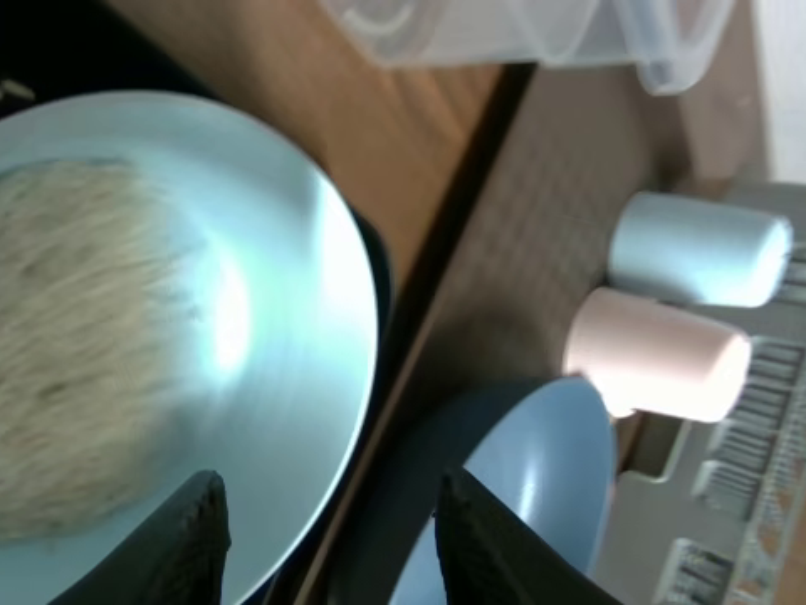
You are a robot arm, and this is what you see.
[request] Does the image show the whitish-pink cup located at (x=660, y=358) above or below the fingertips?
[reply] In the image, the whitish-pink cup located at (x=660, y=358) is above the fingertips.
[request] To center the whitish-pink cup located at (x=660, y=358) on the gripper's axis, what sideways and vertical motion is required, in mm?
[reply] Shift 193mm to the right and 96mm down.
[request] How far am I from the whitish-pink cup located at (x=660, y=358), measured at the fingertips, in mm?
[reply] Estimated at 293mm.
